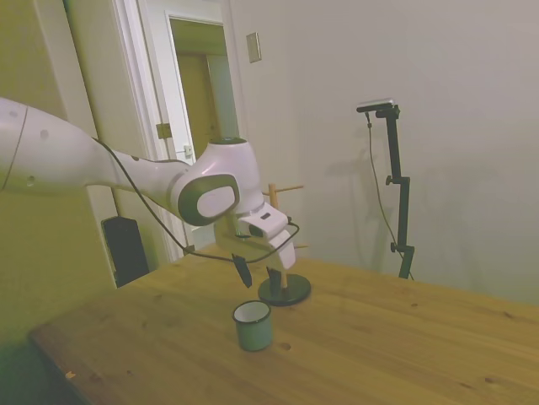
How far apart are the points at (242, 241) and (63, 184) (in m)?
0.349
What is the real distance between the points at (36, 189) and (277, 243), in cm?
37.1
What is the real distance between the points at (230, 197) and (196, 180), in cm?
6.5
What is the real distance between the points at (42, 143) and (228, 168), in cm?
26.8
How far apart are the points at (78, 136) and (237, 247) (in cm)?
37.4
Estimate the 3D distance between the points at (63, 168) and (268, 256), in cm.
37.6
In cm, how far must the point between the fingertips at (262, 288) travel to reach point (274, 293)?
4.5
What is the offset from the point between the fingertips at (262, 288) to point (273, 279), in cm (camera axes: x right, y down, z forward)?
2.4, -3.5, -6.0
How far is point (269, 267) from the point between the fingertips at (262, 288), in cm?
9.7
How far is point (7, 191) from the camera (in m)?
0.399
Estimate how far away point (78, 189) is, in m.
0.451
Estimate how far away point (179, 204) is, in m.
0.534
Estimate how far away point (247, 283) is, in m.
0.755
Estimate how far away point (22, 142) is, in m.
0.390
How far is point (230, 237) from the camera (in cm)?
70.2
